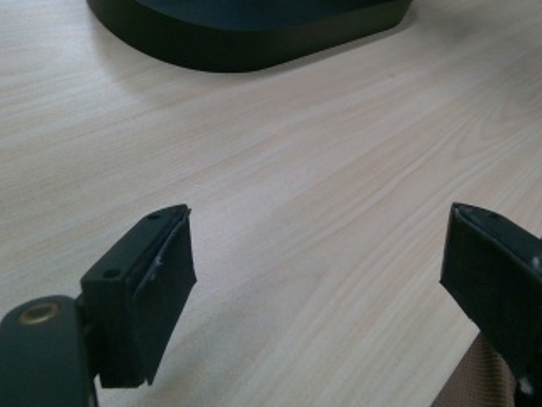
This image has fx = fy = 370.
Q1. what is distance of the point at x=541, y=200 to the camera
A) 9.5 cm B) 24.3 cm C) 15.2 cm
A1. B

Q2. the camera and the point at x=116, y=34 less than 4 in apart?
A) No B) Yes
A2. A

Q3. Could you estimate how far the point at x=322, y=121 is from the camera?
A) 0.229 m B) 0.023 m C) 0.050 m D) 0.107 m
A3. A

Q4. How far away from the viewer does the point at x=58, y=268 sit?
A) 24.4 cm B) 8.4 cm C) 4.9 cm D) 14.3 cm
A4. D

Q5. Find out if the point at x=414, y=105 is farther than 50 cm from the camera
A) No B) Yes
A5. A

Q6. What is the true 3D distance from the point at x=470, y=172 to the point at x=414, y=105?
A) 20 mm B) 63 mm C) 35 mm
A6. B

